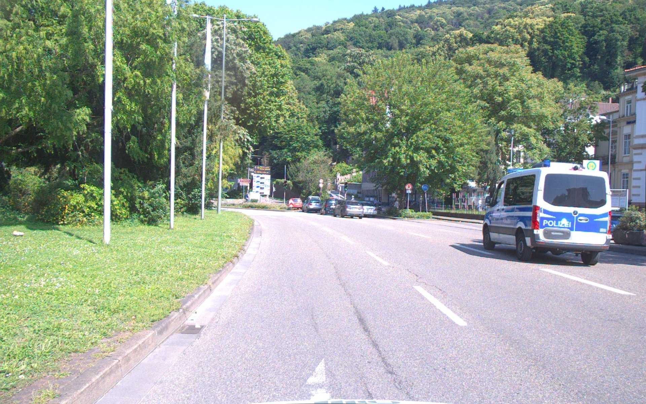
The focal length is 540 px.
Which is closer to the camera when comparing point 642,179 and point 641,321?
point 641,321

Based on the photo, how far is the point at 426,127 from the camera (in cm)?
5101

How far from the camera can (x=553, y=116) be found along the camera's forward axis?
6599 centimetres

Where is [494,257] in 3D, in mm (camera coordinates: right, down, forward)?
(4434, 1486, 14477)

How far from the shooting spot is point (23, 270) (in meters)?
8.48

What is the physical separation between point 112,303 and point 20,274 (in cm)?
273

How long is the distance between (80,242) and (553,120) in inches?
2568

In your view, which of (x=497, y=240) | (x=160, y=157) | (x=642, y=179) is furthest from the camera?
(x=642, y=179)

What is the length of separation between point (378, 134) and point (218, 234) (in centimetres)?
3211

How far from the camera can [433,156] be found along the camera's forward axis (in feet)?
168

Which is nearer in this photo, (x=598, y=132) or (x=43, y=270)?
(x=43, y=270)

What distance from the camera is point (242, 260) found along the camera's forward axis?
12.8 m

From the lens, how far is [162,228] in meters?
20.0

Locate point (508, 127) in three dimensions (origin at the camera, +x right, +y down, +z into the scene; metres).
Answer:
(20.62, -7.78, 62.30)

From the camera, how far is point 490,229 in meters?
17.2

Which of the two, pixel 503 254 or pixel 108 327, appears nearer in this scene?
pixel 108 327

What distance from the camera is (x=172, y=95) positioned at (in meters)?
20.6

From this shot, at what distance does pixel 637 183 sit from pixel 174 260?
4277cm

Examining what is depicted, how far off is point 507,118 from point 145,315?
61.8 m

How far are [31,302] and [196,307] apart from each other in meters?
2.00

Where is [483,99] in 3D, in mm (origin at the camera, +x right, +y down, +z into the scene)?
(17973, -10927, 62918)

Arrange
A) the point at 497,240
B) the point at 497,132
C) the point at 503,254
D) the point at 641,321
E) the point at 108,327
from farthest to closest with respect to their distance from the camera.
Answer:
the point at 497,132 > the point at 497,240 > the point at 503,254 > the point at 641,321 > the point at 108,327

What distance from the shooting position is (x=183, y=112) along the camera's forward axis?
21125 mm
